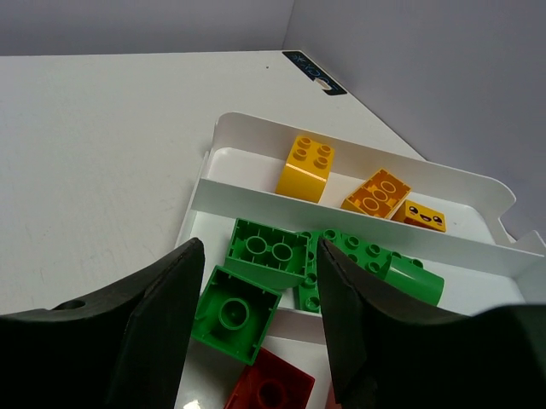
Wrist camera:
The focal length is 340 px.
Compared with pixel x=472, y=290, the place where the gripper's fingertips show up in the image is higher.
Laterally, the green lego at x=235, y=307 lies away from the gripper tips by 0.4 inches to the left.
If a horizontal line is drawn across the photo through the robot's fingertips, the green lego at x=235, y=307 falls below it.
